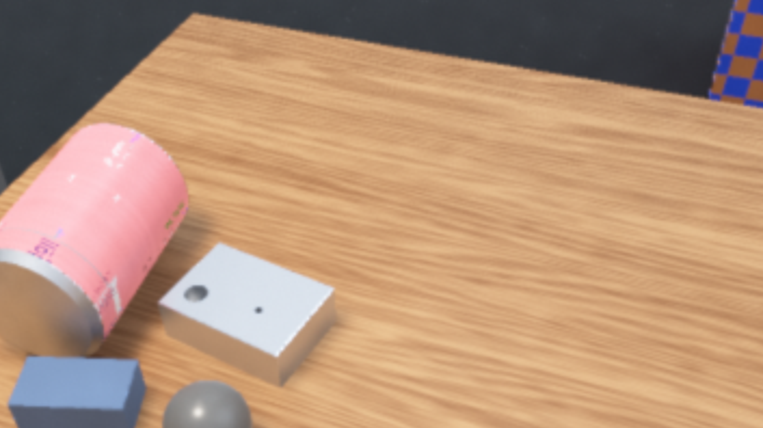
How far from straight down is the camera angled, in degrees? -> approximately 50°
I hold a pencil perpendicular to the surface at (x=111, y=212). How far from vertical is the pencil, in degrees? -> approximately 44°
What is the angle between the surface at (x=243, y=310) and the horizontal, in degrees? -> approximately 1°
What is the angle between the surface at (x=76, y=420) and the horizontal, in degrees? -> approximately 90°
